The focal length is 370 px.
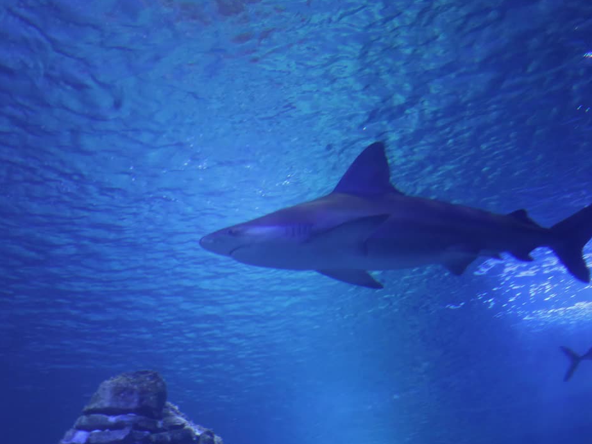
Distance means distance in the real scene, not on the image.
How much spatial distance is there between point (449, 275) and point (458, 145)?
7.95 meters

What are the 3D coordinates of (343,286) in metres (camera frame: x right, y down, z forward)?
(2.18, 2.90, 16.66)

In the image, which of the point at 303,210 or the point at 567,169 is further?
the point at 567,169

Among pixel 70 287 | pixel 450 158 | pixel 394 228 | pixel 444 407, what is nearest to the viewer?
pixel 394 228

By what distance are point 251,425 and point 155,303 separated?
26257mm

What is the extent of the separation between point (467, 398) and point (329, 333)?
71.7ft

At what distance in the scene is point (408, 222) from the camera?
143 inches

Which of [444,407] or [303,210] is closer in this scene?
[303,210]

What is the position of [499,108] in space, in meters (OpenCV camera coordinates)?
(5.52, -3.06, 9.78)

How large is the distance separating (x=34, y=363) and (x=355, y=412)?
28.2 meters

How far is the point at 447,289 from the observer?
1765 cm

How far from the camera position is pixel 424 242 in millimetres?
3678

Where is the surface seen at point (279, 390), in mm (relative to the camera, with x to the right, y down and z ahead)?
(-1204, 13537, 30034)

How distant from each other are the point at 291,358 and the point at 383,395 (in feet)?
43.1

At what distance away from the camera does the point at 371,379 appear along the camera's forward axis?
29.4m

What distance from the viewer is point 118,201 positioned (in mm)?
12002

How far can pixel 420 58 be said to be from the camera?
8531mm

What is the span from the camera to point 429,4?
7508mm

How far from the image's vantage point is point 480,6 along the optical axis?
7.56 meters

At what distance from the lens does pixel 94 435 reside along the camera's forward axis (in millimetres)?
6499

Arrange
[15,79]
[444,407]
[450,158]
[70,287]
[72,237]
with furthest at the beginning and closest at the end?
[444,407]
[70,287]
[72,237]
[450,158]
[15,79]

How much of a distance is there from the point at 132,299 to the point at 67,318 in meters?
3.94

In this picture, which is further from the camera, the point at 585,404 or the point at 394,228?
the point at 585,404
